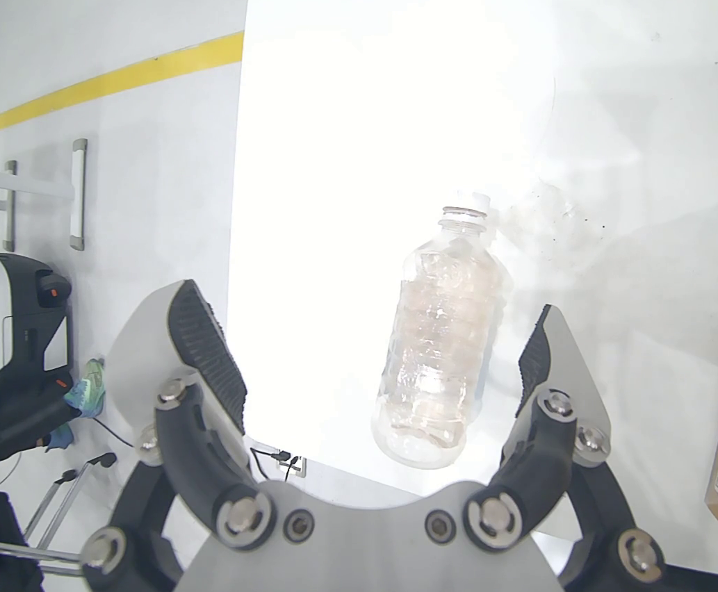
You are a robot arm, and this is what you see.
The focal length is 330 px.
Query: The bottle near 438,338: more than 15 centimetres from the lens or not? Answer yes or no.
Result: yes
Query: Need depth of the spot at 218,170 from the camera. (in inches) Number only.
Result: 44
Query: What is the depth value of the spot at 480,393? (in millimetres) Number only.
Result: 252
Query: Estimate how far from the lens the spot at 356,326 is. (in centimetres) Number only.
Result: 29
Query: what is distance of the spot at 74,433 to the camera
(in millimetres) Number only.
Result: 1527
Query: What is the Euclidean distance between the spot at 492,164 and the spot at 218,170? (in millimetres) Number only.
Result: 1105
